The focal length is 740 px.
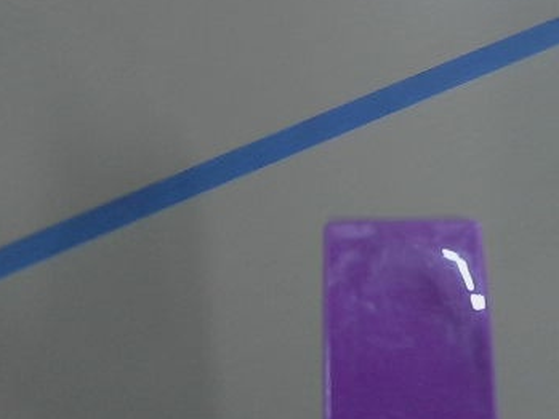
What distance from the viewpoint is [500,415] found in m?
0.251

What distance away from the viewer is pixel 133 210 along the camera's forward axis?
25.9 cm

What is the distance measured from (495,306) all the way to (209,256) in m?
0.099

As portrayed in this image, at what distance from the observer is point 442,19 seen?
0.261 m

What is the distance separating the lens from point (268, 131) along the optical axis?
0.854 feet

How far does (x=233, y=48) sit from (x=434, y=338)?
0.508 feet

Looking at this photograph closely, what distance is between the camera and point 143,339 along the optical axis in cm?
25.6

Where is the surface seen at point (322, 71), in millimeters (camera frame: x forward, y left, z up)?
(261, -15, 49)

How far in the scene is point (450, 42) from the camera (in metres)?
0.261

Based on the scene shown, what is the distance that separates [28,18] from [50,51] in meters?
0.015

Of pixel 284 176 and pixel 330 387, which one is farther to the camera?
pixel 284 176

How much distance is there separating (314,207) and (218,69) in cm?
5.9

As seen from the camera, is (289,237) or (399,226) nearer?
(399,226)

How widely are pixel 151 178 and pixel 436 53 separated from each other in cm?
10.9

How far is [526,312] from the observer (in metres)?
0.253

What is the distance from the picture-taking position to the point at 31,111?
262 mm

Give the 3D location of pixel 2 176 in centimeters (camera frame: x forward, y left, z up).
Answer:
(26.1, 9.3, 1.1)

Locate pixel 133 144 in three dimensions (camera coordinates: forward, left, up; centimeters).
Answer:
(26.1, 5.0, 2.2)

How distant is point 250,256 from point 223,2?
0.091 m

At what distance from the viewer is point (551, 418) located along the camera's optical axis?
25.1 centimetres

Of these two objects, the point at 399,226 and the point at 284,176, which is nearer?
the point at 399,226
